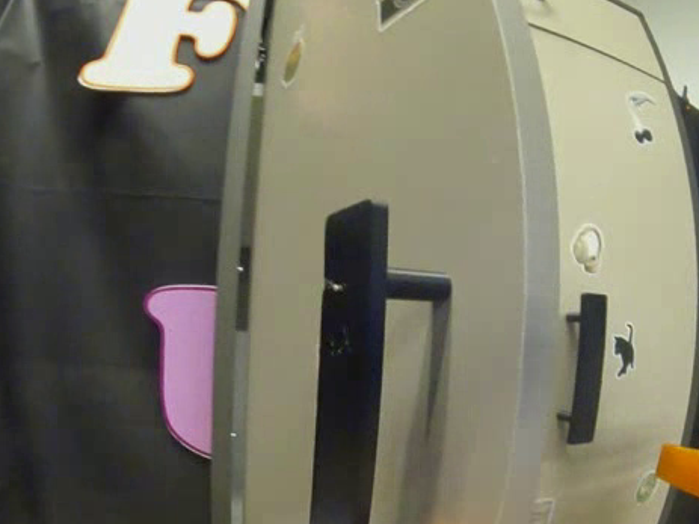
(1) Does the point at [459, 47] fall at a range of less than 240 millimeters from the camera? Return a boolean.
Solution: true
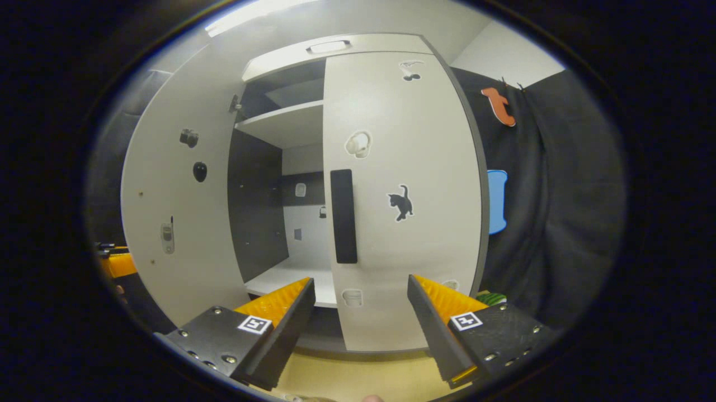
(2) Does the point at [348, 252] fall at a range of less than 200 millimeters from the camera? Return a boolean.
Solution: false
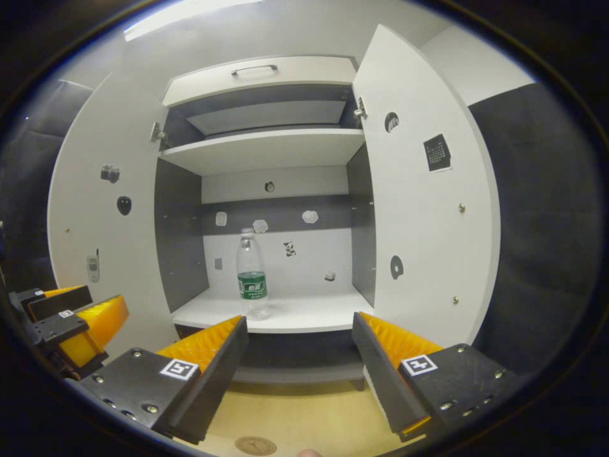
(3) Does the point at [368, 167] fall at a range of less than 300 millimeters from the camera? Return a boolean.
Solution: false
